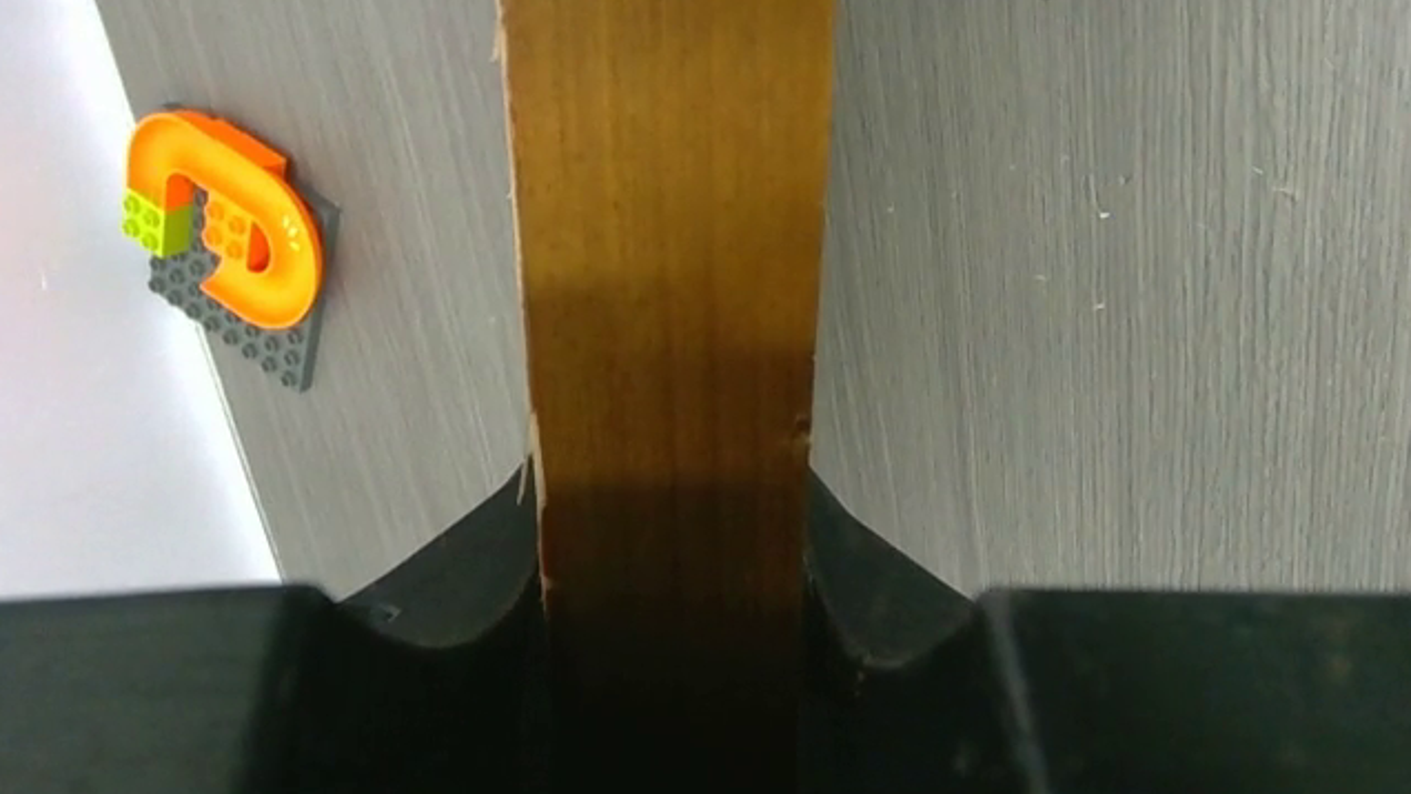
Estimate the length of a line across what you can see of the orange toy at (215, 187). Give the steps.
Actual span ≈ 13.0 cm
Opposite edges: (161, 114), (307, 309)
Span in the image = √((307 - 161)² + (309 - 114)²) = 244 px
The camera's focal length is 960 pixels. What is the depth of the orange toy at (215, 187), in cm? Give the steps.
Depth = focal length × actual span / span in the image = 960 × 13.0 / 244 = 51.1 cm
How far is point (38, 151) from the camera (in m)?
0.541
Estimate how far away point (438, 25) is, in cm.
44.0
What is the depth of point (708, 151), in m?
0.066
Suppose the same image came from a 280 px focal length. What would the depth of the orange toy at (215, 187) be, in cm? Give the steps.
Depth = focal length × actual span / span in the image = 280 × 13.0 / 244 = 14.9 cm
